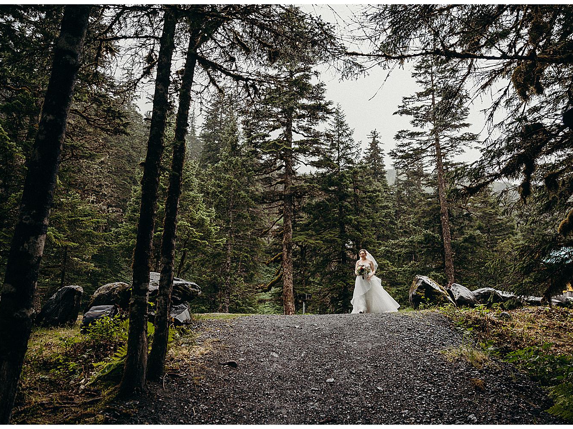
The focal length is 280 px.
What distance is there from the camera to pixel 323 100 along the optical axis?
16.1 metres

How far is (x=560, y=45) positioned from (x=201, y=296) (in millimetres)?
18563

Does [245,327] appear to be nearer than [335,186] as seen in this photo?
Yes

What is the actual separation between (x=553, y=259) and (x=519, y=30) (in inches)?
160

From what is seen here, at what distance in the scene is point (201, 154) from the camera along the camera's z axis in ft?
98.7

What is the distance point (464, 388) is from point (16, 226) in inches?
231

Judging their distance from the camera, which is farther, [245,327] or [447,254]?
[447,254]

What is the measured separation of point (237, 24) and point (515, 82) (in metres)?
5.03

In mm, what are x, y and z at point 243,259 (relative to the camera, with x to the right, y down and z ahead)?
(-2786, 2983, 18581)

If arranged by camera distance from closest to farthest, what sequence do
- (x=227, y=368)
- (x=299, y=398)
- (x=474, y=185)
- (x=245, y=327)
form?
(x=299, y=398)
(x=227, y=368)
(x=474, y=185)
(x=245, y=327)

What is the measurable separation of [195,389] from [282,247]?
12122mm

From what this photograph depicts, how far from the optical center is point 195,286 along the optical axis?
8.57m

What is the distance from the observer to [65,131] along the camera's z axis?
9.87 ft

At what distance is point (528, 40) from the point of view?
4.25 m

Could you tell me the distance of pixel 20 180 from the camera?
8.67m

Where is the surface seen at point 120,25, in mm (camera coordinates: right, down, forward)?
(-2859, -3276, 4953)

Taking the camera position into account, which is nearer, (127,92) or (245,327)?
(127,92)

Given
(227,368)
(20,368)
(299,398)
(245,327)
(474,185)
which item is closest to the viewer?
(20,368)

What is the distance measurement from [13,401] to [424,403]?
4.61 meters

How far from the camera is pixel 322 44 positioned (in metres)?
4.80

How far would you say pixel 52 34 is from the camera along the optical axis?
5.27 meters

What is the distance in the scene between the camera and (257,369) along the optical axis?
5.12 meters

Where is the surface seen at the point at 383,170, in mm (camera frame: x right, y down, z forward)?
(10386, -4679, 29396)
